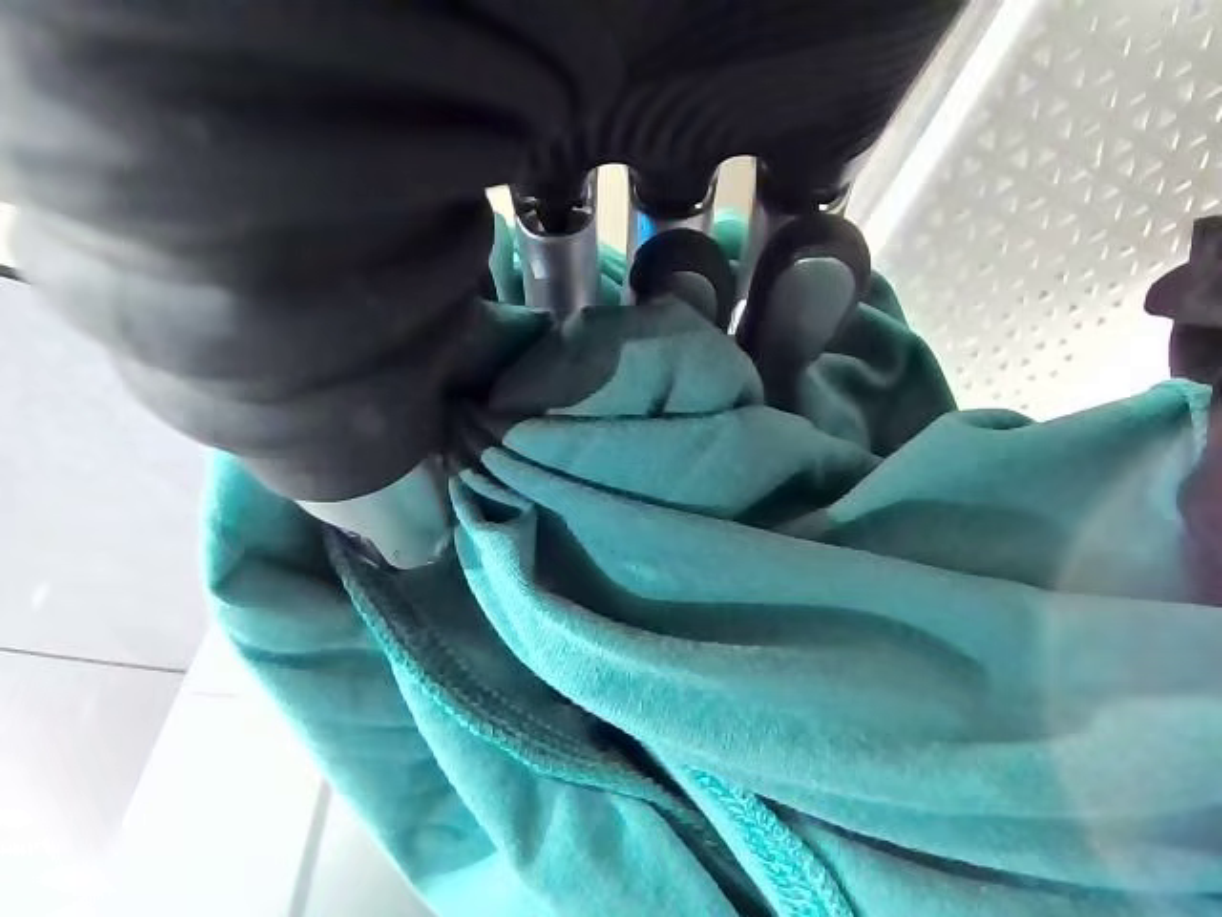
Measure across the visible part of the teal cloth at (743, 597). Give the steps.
Actual size ≈ 13.4 cm
Edges: (216, 597), (1190, 597)
Apparent size = 1190 − 216 = 974 px
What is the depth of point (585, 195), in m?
0.077
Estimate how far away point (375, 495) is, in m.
0.079
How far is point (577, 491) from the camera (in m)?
0.079
